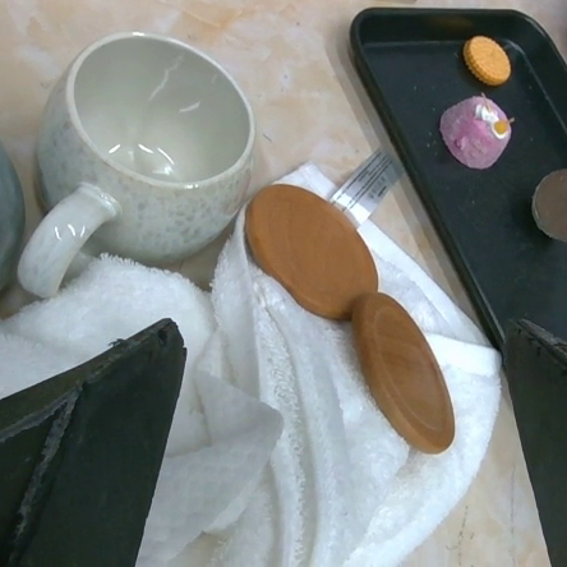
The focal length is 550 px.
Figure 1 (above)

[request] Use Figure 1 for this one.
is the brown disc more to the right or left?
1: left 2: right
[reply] 2
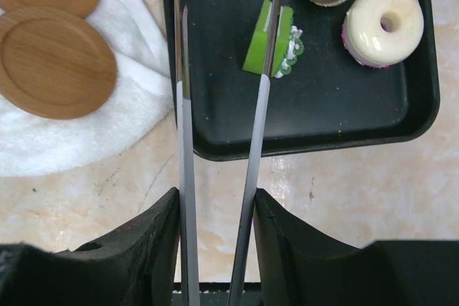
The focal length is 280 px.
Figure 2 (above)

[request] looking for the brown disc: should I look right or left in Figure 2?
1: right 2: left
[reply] 2
